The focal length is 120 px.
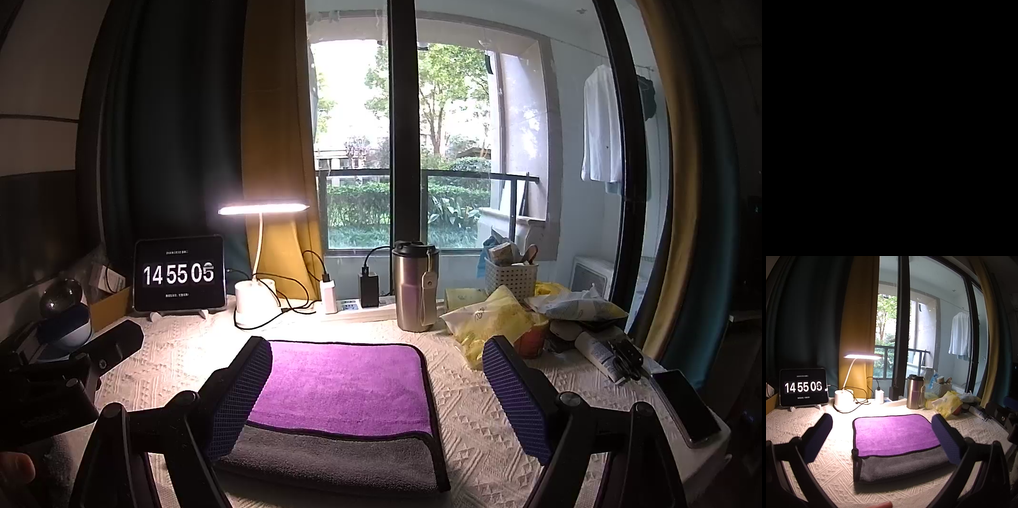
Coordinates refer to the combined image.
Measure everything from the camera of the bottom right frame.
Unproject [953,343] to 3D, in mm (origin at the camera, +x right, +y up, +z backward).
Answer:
(1081, 662, -1809)

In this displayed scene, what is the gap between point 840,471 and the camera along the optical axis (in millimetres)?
194

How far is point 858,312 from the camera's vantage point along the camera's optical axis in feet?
1.509

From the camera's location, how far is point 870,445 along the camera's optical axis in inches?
11.78

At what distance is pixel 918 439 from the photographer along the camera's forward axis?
1.122 ft

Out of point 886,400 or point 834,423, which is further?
point 886,400

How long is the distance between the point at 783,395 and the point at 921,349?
2.749 m

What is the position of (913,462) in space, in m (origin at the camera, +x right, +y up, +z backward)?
(0.057, -0.193, -0.238)

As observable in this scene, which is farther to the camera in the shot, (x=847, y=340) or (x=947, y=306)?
(x=947, y=306)

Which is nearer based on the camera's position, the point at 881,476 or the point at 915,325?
the point at 881,476

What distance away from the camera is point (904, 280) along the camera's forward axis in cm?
60.8

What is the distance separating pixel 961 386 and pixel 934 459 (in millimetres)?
2309

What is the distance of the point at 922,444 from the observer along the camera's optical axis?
1.038 ft

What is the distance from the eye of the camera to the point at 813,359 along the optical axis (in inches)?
19.15

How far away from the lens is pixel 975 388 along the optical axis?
4.000ft

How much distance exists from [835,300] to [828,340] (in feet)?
0.660

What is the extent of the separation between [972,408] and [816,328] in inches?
34.30

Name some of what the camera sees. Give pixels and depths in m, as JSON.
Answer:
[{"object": "cream knitted tablecloth", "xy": [835, 461], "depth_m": 0.219}, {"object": "steel tumbler", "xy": [915, 392], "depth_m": 0.555}]
